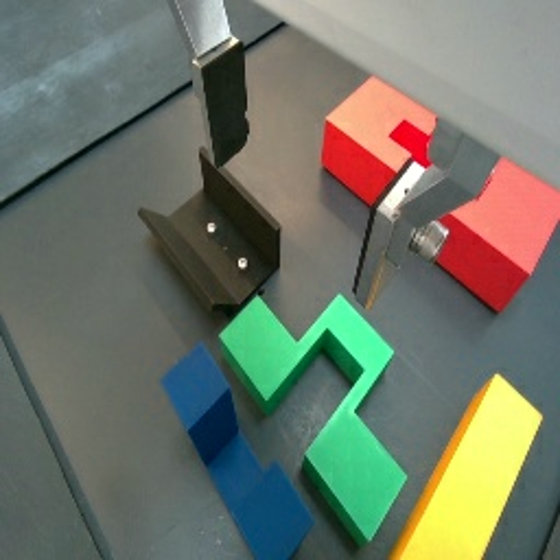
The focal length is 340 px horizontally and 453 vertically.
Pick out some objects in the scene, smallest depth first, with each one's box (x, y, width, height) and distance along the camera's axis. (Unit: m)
blue block: [162, 343, 151, 217]; 0.169 m
yellow block: [392, 374, 150, 186]; 0.226 m
green block: [221, 295, 186, 250]; 0.244 m
red block: [438, 158, 122, 153]; 0.303 m
black metal bracket: [138, 149, 142, 164]; 0.364 m
red block: [322, 79, 113, 127]; 0.368 m

